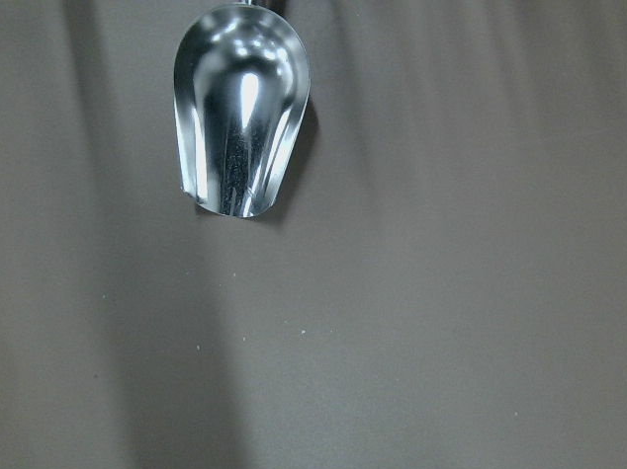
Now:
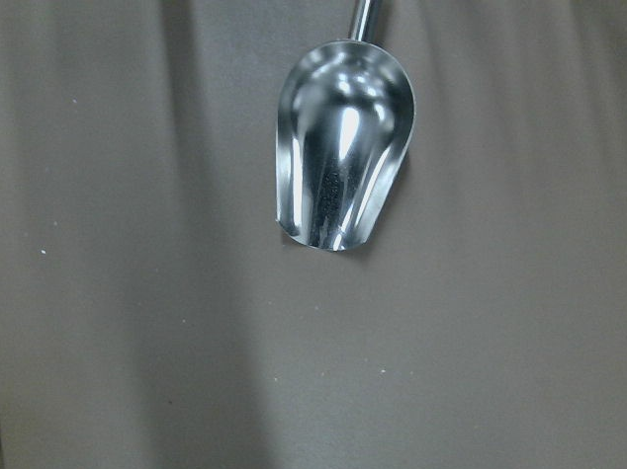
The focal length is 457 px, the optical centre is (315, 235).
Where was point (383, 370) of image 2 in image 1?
[303, 331]
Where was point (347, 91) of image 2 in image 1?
[245, 56]
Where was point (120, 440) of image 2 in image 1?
[50, 416]
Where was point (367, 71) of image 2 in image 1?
[263, 35]
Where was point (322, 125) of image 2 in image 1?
[222, 92]
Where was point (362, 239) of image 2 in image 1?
[269, 203]
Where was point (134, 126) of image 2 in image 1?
[41, 107]
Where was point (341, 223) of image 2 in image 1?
[250, 189]
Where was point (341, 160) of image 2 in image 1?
[245, 126]
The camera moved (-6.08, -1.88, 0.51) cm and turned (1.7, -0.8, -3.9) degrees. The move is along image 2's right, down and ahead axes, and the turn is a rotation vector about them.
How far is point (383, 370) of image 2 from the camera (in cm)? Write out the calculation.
Same point in image 1: (303, 331)
Lens distortion: small
Corrected for the turn = (303, 331) rotated by (-1.7, 0.8, 3.9) degrees = (302, 344)
Disparity in x = 302 - 383 = -81 px
Pixels from centre = 302 - 315 = -13 px
Depth = (focal length · move right - pixels from centre · move ahead) / disparity = (457 · (-6.08) - (-13) · 0.51) / (-81) = (-2778.56 - (-6.63)) / (-81) = -2771.93 / (-81) = 34.2 cm
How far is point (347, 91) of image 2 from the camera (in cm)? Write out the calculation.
Same point in image 1: (245, 56)
Lens distortion: small
Corrected for the turn = (245, 56) rotated by (-1.7, 0.8, 3.9) degrees = (264, 68)
Disparity in x = 264 - 347 = -83 px
Pixels from centre = 264 - 315 = -51 px
Depth = (focal length · move right - pixels from centre · move ahead) / disparity = (457 · (-6.08) - (-51) · 0.51) / (-83) = (-2778.56 - (-26.01)) / (-83) = -2752.55 / (-83) = 33.2 cm
